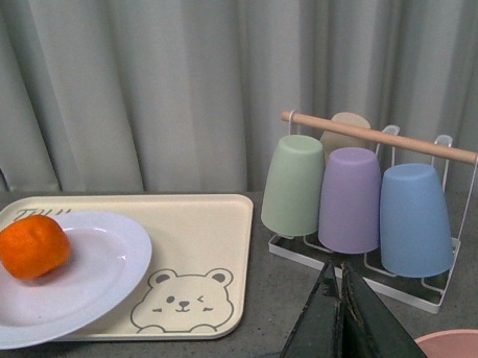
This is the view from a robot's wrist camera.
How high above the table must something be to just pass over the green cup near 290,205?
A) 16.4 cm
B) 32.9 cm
A
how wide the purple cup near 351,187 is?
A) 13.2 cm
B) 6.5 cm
B
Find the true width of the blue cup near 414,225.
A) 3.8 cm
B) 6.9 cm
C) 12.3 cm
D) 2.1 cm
B
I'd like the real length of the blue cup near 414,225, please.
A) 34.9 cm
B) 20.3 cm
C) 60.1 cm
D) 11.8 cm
D
